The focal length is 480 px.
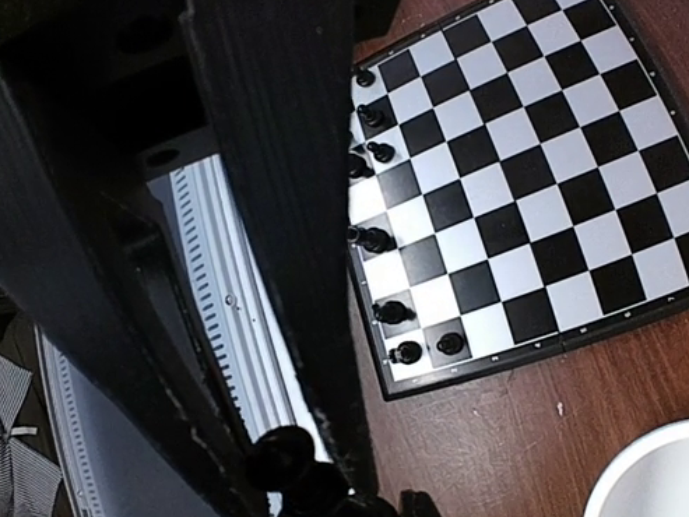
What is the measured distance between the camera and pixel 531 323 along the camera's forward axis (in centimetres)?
30.0

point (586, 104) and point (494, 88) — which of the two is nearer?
point (586, 104)

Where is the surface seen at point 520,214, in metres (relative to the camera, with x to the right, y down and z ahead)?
(0.121, -0.030, 0.311)

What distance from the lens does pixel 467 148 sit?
0.335m

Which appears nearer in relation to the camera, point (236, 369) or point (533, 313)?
point (533, 313)

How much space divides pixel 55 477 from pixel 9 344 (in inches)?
11.87

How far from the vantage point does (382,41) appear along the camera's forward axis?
397 mm

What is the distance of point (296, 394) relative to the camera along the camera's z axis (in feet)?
1.350

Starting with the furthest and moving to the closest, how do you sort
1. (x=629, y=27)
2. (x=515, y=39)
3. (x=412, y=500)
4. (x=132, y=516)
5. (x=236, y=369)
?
(x=132, y=516) → (x=236, y=369) → (x=515, y=39) → (x=629, y=27) → (x=412, y=500)

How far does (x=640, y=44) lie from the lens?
270 mm

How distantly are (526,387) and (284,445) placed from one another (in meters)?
0.288

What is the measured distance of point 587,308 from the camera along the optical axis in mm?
282

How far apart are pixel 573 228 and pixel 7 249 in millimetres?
312

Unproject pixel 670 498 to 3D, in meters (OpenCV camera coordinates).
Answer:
(0.224, 0.165, 0.244)

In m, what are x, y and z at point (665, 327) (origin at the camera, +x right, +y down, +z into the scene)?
(0.215, 0.046, 0.266)

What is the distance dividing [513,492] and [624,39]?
1.121 feet

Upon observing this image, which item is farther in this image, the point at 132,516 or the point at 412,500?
the point at 132,516

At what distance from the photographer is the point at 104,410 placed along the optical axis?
572 millimetres

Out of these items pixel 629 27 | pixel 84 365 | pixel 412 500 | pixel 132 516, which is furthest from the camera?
pixel 132 516

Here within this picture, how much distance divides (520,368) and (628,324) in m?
0.084

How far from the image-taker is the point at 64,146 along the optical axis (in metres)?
0.050

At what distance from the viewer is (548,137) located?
0.996 ft

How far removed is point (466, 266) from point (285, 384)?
19.9 cm
